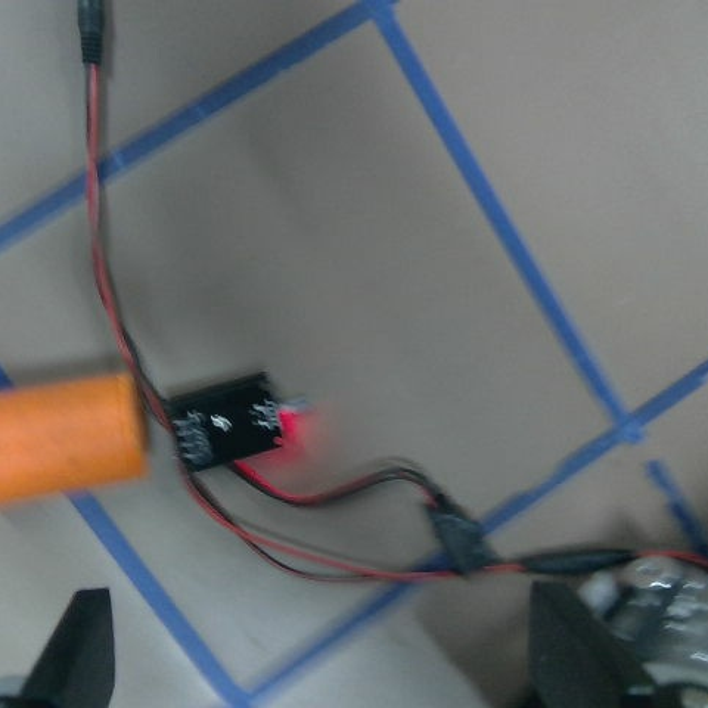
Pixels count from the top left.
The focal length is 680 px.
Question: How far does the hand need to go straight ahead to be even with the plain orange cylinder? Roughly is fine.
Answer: 110mm

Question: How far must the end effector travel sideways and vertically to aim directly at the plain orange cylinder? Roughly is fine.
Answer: 113mm to the left and 10mm up

